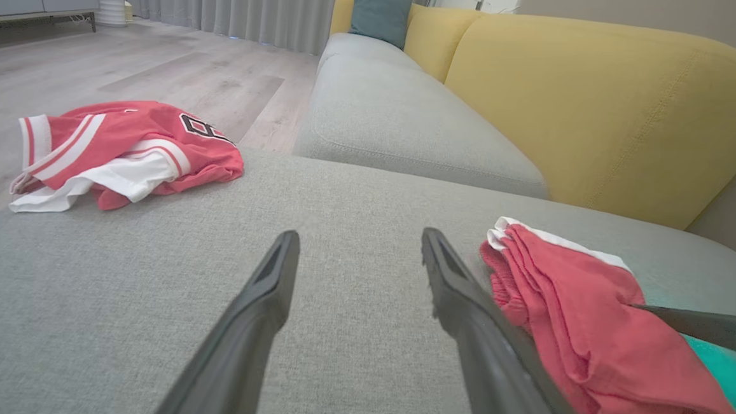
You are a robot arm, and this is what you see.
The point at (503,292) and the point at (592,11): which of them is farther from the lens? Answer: the point at (592,11)
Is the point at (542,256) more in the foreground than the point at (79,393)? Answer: no
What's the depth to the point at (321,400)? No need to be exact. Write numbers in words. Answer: seventeen centimetres
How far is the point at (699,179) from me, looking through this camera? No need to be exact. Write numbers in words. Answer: sixty-two centimetres
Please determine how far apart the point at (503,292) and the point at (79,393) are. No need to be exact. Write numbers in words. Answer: twenty-seven centimetres
